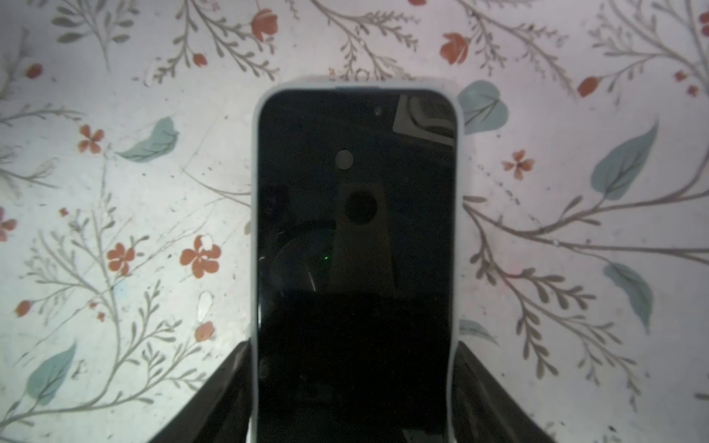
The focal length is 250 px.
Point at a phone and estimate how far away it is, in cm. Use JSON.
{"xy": [355, 337], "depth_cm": 9.4}
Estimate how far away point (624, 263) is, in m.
0.094
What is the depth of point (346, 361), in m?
0.094
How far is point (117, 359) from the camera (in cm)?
10.6
